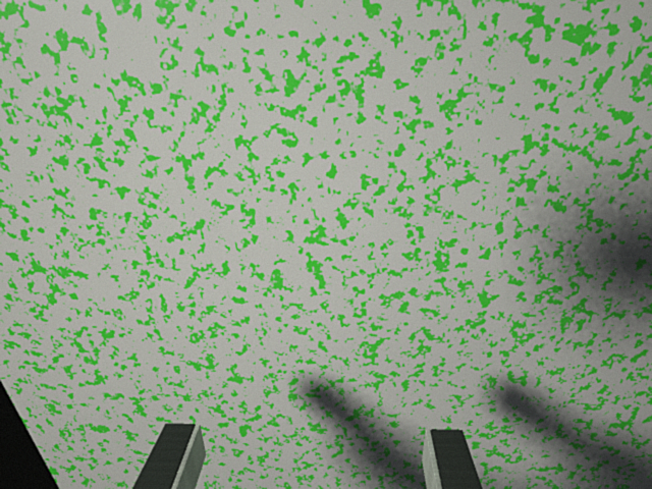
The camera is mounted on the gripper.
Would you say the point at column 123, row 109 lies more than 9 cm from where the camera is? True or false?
true

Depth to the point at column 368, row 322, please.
That's 18.1 cm.

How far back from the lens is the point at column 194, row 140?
About 14.9 cm from the camera.

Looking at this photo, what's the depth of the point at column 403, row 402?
20.0 cm.

